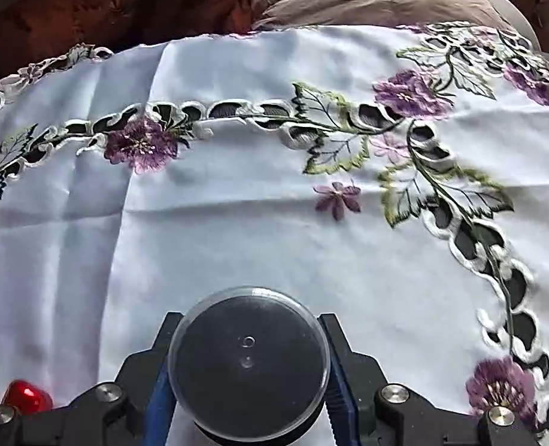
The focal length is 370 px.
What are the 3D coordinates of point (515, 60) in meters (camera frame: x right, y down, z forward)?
(0.262, -0.174, 0.306)

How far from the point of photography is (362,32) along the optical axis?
1.059ft

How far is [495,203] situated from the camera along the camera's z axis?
21.2 cm

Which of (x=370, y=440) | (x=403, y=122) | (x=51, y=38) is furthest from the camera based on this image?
(x=51, y=38)

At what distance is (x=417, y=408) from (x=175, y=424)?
122 mm

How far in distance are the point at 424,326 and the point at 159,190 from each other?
0.18 m

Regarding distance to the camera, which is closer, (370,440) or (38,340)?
(370,440)

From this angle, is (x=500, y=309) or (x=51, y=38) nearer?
(x=500, y=309)

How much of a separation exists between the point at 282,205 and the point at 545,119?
0.25 metres

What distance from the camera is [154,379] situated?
0.08 metres

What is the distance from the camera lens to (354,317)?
7.05 inches

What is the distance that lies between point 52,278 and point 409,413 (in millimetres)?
206

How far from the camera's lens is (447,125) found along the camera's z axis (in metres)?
0.25

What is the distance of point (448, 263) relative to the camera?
192 millimetres

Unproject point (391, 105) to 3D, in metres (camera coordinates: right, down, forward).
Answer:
(0.090, -0.089, 0.260)

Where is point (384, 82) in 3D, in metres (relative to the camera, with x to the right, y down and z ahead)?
(0.092, -0.116, 0.281)

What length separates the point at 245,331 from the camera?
0.10m

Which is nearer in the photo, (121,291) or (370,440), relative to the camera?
(370,440)

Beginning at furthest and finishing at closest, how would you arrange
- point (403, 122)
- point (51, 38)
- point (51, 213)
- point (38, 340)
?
point (51, 38) > point (403, 122) > point (51, 213) > point (38, 340)

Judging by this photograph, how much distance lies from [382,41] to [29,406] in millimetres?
391

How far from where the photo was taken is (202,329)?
9.7 centimetres

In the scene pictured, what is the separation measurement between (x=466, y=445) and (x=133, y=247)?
0.629 feet

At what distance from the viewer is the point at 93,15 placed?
47.4 cm
